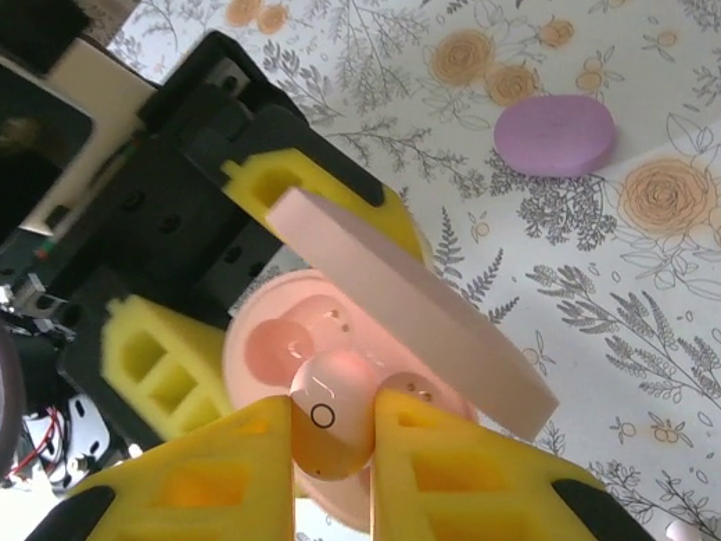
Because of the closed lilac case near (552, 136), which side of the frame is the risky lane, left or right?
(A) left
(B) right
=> B
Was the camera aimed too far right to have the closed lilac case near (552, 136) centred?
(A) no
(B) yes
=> A
